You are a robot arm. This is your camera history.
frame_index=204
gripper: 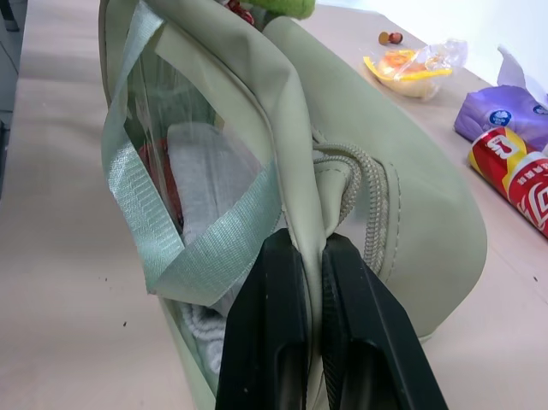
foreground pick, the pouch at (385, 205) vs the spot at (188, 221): the pouch at (385, 205)
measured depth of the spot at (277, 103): 10.4 cm
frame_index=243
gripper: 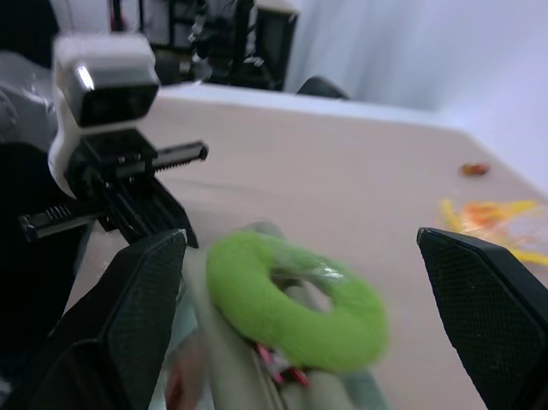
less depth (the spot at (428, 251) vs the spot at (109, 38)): the spot at (428, 251)
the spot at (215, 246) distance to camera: 15.0 cm
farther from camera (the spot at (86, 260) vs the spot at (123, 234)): the spot at (86, 260)
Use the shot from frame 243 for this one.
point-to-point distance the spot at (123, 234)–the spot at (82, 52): 9.2 cm
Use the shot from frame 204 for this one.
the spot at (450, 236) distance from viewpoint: 10.1 cm
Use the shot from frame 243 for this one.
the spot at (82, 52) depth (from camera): 16.0 cm
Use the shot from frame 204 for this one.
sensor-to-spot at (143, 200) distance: 17.1 cm
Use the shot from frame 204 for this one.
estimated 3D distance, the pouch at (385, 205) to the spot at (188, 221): 11.8 cm
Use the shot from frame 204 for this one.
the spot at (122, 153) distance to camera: 18.1 cm
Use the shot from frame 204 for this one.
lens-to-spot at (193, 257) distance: 12.2 cm
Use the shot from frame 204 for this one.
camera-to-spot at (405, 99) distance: 51.9 cm
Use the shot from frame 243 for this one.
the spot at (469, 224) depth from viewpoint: 44.2 cm
